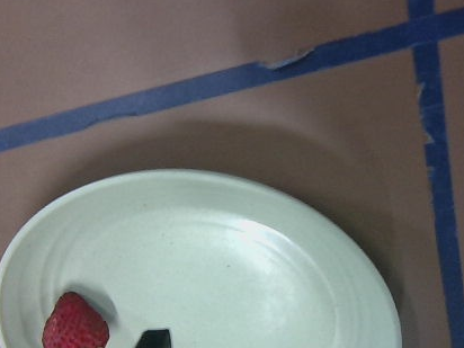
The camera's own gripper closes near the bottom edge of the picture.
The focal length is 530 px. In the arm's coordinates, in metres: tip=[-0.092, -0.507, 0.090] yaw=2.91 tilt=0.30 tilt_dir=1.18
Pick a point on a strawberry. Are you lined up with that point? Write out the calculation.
Strawberry: at (76, 333)
Spot straight below the gripper: (329, 225)
Error right in the image ≈ -0.122 m
Error up in the image ≈ -0.062 m
Image right, in the arm's axes = (cos(yaw), sin(yaw)) = (cos(2.91), sin(2.91)) = (-0.973, 0.230)
Image up, in the arm's axes = (-sin(yaw), cos(yaw)) = (-0.230, -0.973)
Move = error right × image right + error up × image up = -0.122 × (-0.973, 0.230) + (-0.062) × (-0.230, -0.973) = (0.133, 0.032) m
New position = tip + move = (-0.092, -0.507) + (0.133, 0.032) = (0.041, -0.475) m
Length of the move = √(0.133² + 0.032²) = 0.137 m
Lined up (within 0.02 m)? 0.137 ≥ 0.02, so no
